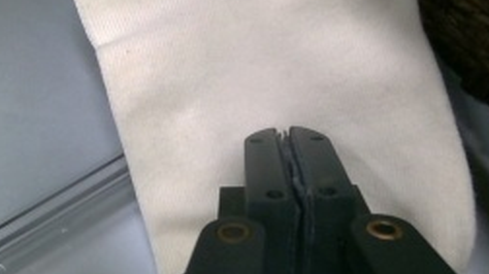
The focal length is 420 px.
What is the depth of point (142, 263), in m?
0.109
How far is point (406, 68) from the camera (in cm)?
9.2
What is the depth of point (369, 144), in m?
0.092
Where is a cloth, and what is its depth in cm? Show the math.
Pixel: (251, 18)
Edges: (125, 147), (432, 54)
Size in pixels = √((432 − 125)² + (147 − 54)²) = 321 px
True size ≈ 7.3 cm
Depth = focal length × true size ÷ size in pixels = 420 × 7.3 ÷ 321 = 9.6 cm
